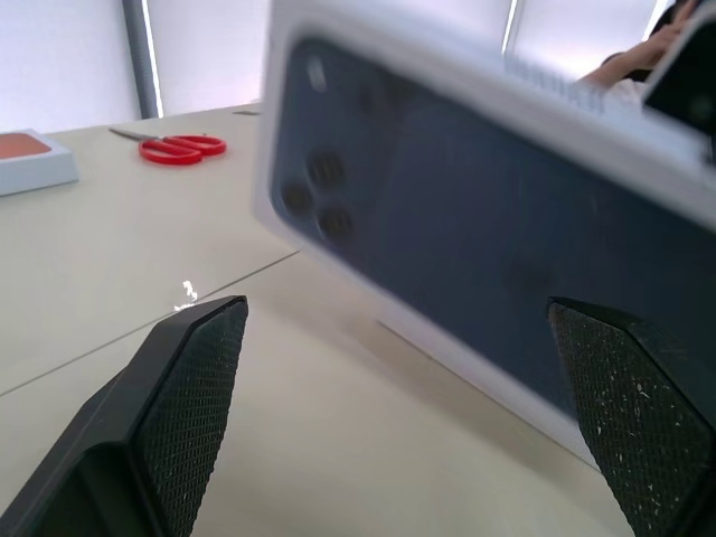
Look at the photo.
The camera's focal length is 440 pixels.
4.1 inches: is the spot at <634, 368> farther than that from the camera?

no

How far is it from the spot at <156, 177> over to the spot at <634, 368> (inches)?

17.9 inches

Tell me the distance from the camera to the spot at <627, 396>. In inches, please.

2.9 inches

